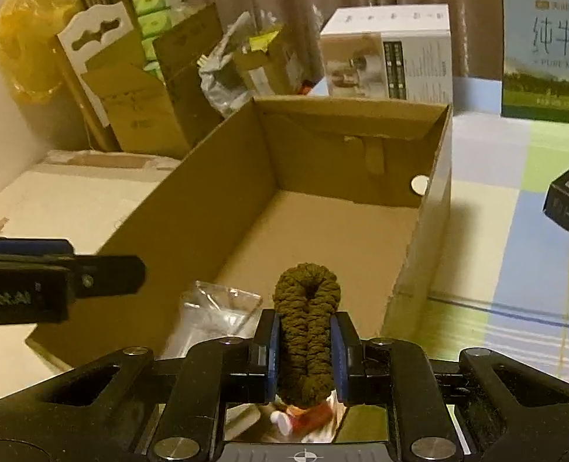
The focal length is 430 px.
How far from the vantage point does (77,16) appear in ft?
4.011

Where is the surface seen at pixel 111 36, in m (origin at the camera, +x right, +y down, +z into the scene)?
(-0.610, -0.671, 1.338)

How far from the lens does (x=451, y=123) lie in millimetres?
357

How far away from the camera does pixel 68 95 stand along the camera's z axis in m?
1.418

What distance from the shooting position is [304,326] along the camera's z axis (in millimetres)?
132

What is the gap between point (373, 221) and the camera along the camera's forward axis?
1.514ft

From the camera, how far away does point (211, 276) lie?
1.434 feet

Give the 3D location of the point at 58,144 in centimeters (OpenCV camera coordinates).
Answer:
(-89.8, -33.6, 155.1)

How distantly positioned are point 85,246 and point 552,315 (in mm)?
1019

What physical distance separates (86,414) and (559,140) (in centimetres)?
60.4

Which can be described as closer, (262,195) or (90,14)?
(262,195)

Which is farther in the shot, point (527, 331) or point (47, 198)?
point (47, 198)

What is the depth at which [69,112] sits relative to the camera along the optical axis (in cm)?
150.9

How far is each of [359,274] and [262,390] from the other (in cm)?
32.9

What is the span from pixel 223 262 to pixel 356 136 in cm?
18.8

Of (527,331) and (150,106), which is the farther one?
(150,106)

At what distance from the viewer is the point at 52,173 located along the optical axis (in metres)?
1.393
